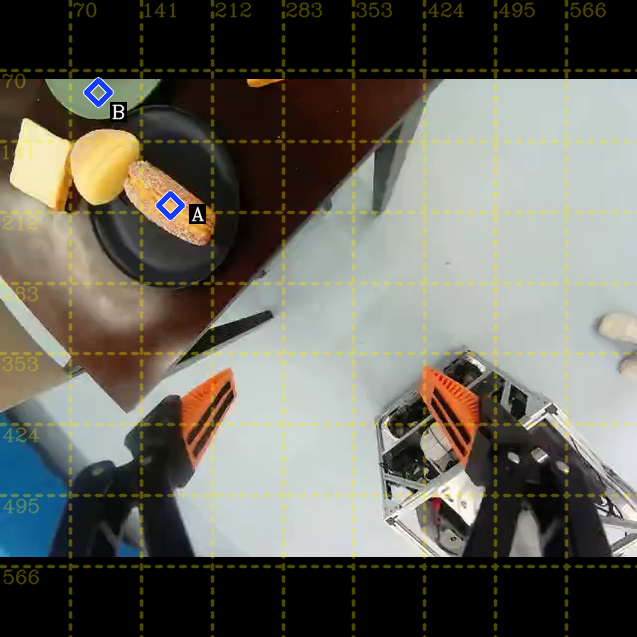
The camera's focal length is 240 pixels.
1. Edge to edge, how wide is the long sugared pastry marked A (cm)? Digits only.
6
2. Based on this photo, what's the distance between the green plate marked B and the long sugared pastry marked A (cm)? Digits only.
24
